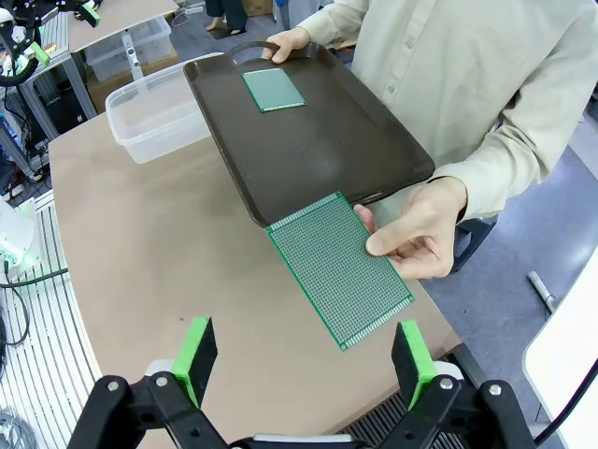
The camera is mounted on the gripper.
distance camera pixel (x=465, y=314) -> ~150.0 centimeters
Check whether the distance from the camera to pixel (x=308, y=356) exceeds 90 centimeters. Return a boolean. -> false
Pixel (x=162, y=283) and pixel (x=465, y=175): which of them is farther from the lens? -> pixel (x=162, y=283)
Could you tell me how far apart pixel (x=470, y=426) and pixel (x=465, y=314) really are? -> ~164.8 centimeters
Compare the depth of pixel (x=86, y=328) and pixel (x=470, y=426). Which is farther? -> pixel (x=86, y=328)
